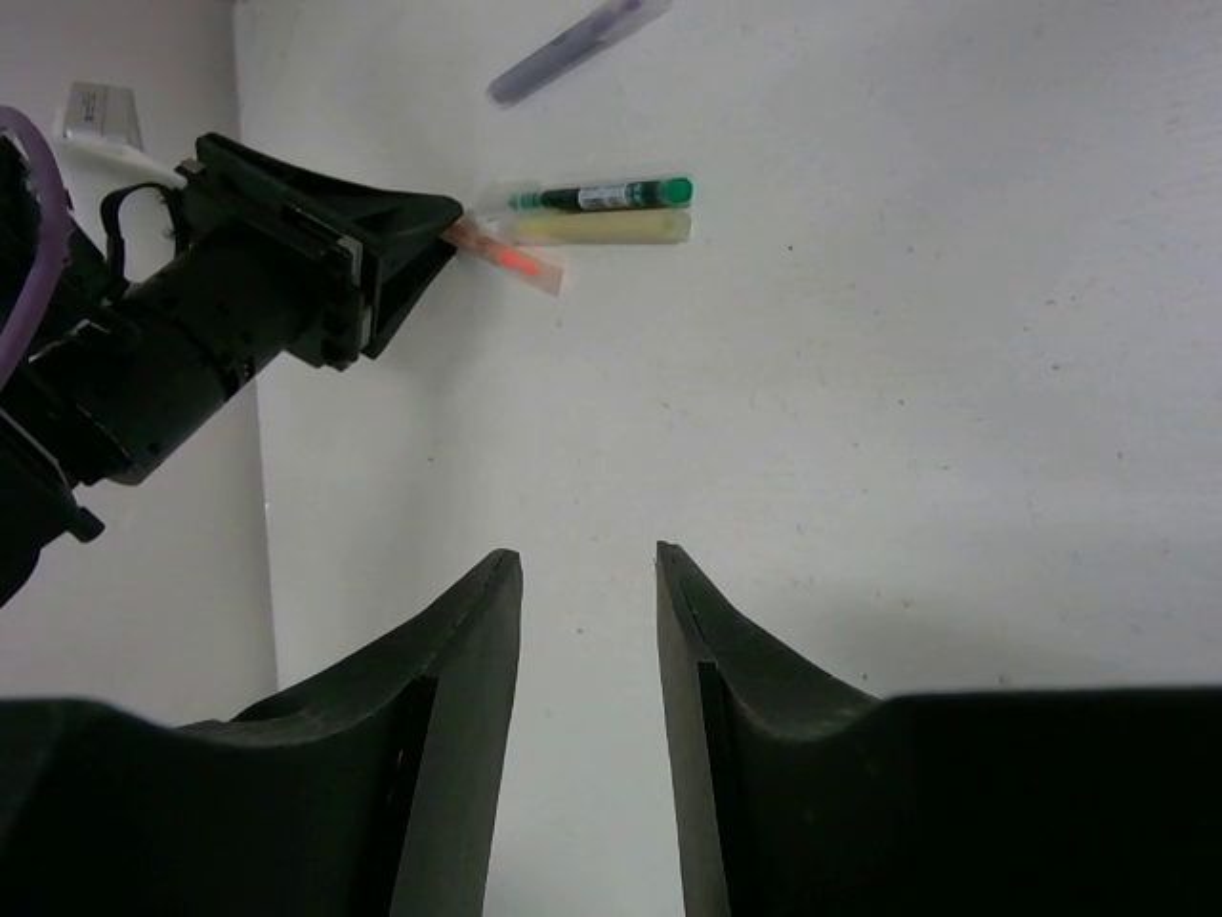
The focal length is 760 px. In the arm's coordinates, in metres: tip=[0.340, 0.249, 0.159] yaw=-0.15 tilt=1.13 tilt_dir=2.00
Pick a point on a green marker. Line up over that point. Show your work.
Green marker: pixel (669, 191)
Spot straight below the gripper: (917, 518)
Error right in the image ≈ -0.089 m
Error up in the image ≈ 0.121 m
Image right, in the arm's axes = (cos(yaw), sin(yaw)) = (cos(-0.15), sin(-0.15)) = (0.989, -0.149)
Image up, in the arm's axes = (-sin(yaw), cos(yaw)) = (0.149, 0.989)
Move = error right × image right + error up × image up = -0.089 × (0.989, -0.149) + 0.121 × (0.149, 0.989) = (-0.070, 0.133) m
Target = tip + move = (0.340, 0.249) + (-0.070, 0.133) = (0.270, 0.382) m
Length of the move = √((-0.070)² + 0.133²) = 0.150 m
Already lined up (within 0.02 m)? 0.150 ≥ 0.02, so no
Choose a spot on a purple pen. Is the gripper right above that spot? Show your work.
Purple pen: pixel (545, 65)
Spot straight below the gripper: (917, 518)
Error right in the image ≈ -0.162 m
Error up in the image ≈ 0.198 m
Image right, in the arm's axes = (cos(yaw), sin(yaw)) = (cos(-0.15), sin(-0.15)) = (0.989, -0.149)
Image up, in the arm's axes = (-sin(yaw), cos(yaw)) = (0.149, 0.989)
Move = error right × image right + error up × image up = -0.162 × (0.989, -0.149) + 0.198 × (0.149, 0.989) = (-0.131, 0.220) m
Target = tip + move = (0.340, 0.249) + (-0.131, 0.220) = (0.209, 0.469) m
Length of the move = √((-0.131)² + 0.220²) = 0.256 m
Lined up (within 0.02 m)? 0.256 ≥ 0.02, so no
